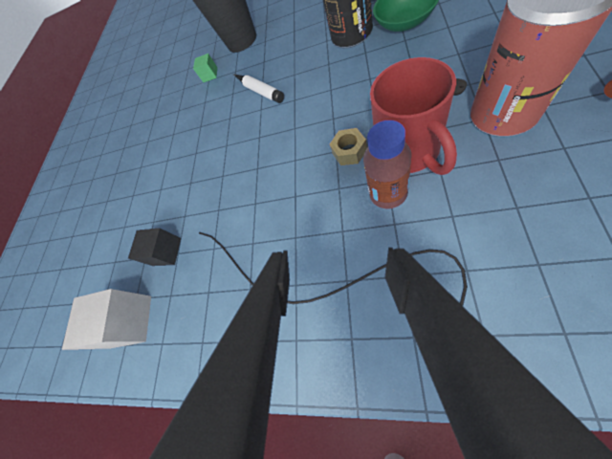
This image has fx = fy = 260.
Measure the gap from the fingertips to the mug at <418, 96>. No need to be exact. Approx. 25 centimeters
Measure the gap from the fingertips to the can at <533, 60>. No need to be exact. Approx. 24 centimeters
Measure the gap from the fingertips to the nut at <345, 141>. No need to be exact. Approx. 26 centimeters
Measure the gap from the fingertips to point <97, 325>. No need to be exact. Approx. 31 centimeters
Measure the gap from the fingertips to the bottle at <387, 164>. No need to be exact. Approx. 14 centimeters
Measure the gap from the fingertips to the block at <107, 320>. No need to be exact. Approx. 30 centimeters
